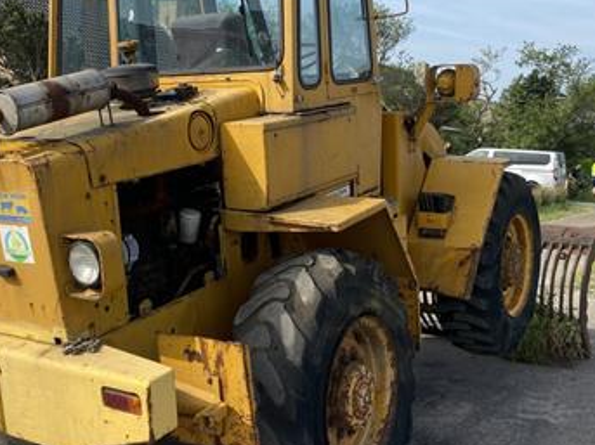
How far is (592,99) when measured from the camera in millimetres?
38495

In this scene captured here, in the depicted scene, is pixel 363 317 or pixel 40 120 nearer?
pixel 40 120

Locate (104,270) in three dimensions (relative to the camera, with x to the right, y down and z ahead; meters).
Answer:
(-0.77, 0.19, 3.45)

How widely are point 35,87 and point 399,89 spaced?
78.1 ft

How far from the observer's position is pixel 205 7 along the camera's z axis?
15.7 ft

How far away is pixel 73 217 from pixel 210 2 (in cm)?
179

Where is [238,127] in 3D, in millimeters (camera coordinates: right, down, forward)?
(-285, -461, 4179)

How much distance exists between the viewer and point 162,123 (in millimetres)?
3883

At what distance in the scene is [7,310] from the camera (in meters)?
3.68

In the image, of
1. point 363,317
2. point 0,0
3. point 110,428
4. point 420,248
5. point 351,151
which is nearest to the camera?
point 110,428

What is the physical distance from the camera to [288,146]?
14.2 ft

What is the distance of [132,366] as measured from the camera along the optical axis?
3316mm

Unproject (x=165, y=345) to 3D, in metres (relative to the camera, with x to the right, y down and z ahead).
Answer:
(-0.57, 0.53, 3.76)

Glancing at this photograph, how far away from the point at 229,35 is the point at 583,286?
175 inches

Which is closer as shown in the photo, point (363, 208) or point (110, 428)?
point (110, 428)

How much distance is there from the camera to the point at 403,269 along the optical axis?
16.1 ft

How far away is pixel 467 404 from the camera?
20.5ft

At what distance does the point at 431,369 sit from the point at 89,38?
3802 millimetres

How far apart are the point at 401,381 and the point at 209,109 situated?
1.66 m

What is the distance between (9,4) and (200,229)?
19.9m

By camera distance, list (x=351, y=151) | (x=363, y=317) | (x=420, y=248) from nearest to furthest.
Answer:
(x=363, y=317) < (x=351, y=151) < (x=420, y=248)

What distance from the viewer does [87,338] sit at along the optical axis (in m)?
3.56

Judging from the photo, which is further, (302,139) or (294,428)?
(302,139)
